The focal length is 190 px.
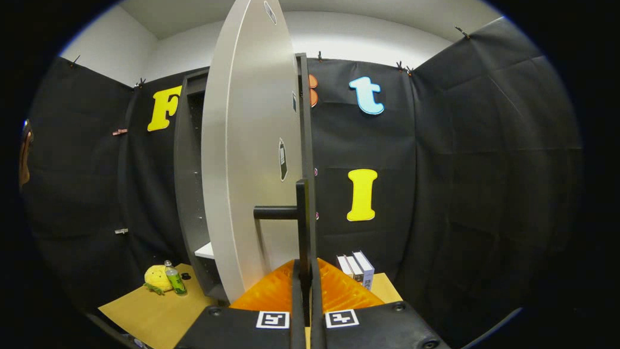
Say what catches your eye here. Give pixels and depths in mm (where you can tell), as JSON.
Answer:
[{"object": "person", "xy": [24, 154]}, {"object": "pale shelf", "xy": [205, 251], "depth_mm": 485}, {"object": "shoe cabinet", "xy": [187, 194], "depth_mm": 485}, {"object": "short black post", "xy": [274, 212]}, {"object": "black bar handle", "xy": [301, 217]}, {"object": "small green bottle", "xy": [175, 280], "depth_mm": 518}]

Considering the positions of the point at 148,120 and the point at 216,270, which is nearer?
the point at 216,270

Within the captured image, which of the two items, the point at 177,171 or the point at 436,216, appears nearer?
the point at 177,171

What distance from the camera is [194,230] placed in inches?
19.34

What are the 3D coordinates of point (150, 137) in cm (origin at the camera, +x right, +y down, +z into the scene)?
(-89.8, -24.7, 81.2)

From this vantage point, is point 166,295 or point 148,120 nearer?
point 166,295

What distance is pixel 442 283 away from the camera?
68.4 centimetres

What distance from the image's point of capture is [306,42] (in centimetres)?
93.3

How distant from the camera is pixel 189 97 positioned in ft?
1.561

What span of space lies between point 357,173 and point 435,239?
59.2 centimetres

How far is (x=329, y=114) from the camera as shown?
37.06 inches

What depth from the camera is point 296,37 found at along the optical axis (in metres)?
0.925

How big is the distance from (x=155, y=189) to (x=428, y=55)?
2.083 metres

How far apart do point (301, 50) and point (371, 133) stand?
69.3cm

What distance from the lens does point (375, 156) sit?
0.976 meters

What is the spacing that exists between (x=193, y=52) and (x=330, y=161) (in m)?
1.216

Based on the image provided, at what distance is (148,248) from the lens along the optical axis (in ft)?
2.610

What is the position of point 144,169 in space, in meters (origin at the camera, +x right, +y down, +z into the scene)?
(-0.928, -0.038, 0.807)
